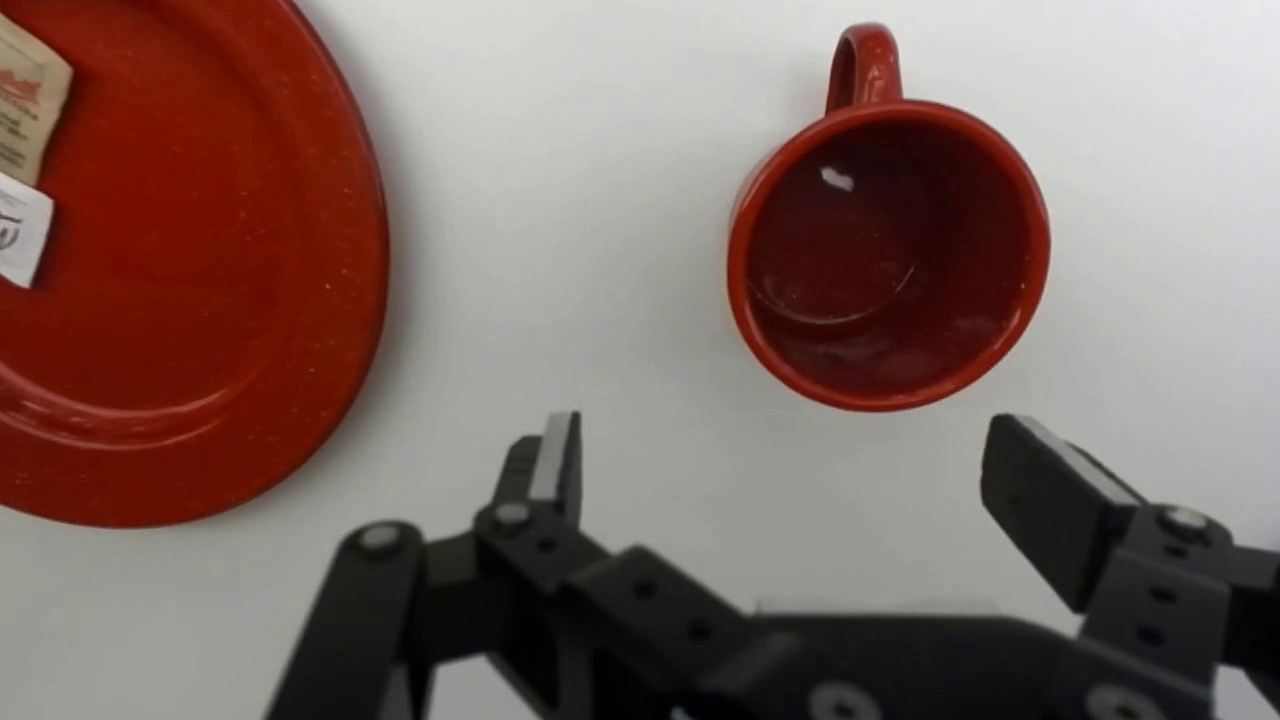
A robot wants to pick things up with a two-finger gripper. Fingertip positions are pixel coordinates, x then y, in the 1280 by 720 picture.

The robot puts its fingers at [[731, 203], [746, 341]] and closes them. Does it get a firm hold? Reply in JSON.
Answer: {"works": false, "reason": "too_narrow"}

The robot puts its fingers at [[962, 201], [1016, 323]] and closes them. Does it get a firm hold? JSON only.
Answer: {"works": false, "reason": "finger_hits_object"}

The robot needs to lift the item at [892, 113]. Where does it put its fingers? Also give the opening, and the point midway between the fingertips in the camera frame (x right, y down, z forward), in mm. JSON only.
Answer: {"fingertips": [[817, 442], [826, 286]], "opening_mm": 55, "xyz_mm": [62, 2, 248]}

